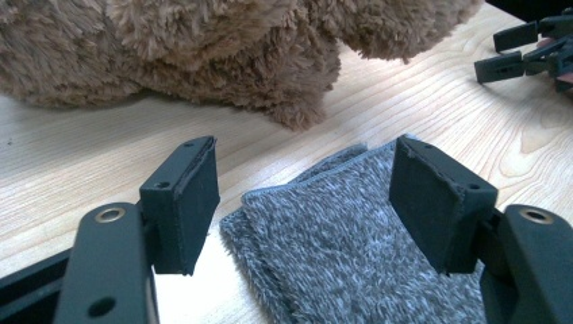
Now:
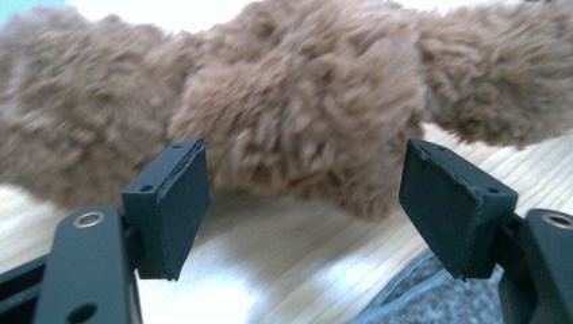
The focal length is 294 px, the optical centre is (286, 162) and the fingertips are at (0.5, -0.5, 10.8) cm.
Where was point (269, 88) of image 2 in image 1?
out of view
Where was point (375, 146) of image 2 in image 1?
[285, 45]
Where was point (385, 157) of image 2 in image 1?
[299, 59]
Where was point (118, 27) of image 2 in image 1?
out of view
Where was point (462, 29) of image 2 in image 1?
out of view
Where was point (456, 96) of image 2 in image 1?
[354, 6]
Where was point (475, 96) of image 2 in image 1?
[369, 7]
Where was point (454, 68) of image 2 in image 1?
out of view
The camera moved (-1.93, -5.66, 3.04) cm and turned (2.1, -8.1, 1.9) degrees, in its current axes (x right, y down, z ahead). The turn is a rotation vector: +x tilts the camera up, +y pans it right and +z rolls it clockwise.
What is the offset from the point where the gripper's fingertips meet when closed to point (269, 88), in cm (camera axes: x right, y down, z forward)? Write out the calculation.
Match in image 1: out of view, so can't triangulate
Depth ≈ 13.6 cm
Right of the camera = (x - centre x) * depth / focal length = (269 - 286) * 13.6 / 294 = -0.8 cm
Down from the camera = (y - centre y) * depth / focal length = (88 - 162) * 13.6 / 294 = -3.4 cm
From the fingertips = (right, down, depth) - fingertips = (-0.8, -3.4, 13.6) - (0.5, -0.5, 10.8) = (-1.3, -2.9, 2.8) cm
Between the fingers? no
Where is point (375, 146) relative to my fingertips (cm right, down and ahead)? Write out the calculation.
Match in image 1: (285, 45)
Lens distortion: small
Without the rotation = (285, 45) rotated by (-2.1, 8.1, -1.9) degrees = (323, 56)
Disparity in y = 56 - 146 = -90 px
Pixels from centre = 56 - 162 = -106 px
Depth = (focal length * move down - pixels from centre * move ahead) / disparity = (294 * (-5.66) - (-106) * 3.04) / (-90) = (-1664.04 - (-322.24)) / (-90) = -1341.8 / (-90) = 14.9 cm
Right of the camera = (x - centre x) * depth / focal length = (375 - 286) * 14.9 / 294 = 4.5 cm
Down from the camera = (y - centre y) * depth / focal length = (146 - 162) * 14.9 / 294 = -0.8 cm
From the fingertips = (right, down, depth) - fingertips = (4.5, -0.8, 14.9) - (0.5, -0.5, 10.8) = (4.0, -0.3, 4.1) cm
Between the fingers? no
